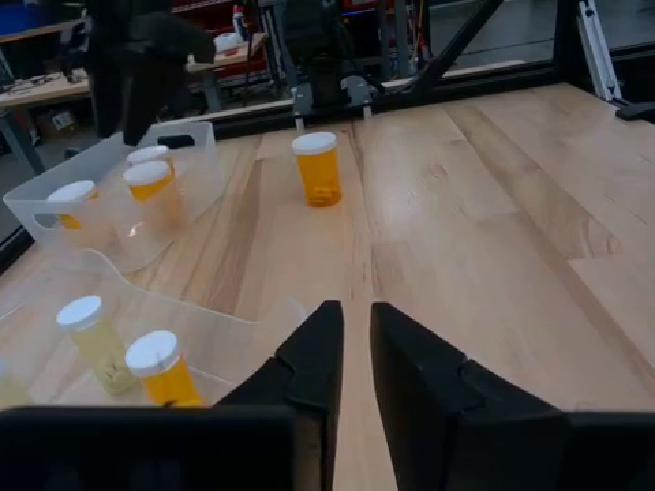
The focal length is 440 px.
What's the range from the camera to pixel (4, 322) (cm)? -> 37.9 cm.
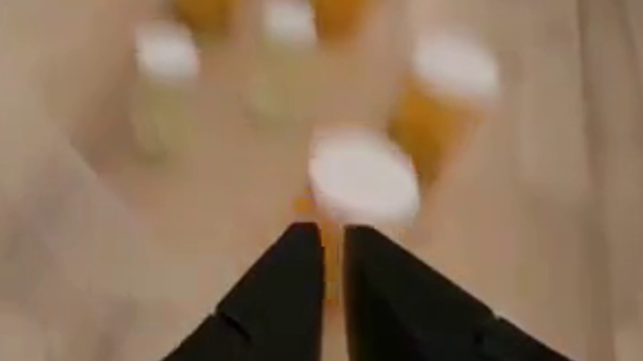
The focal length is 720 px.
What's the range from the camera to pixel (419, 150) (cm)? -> 37.6 cm.
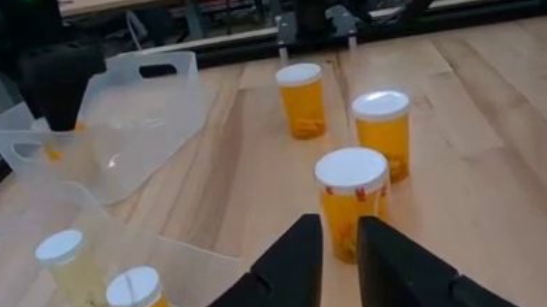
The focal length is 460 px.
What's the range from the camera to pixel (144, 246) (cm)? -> 36.6 cm.
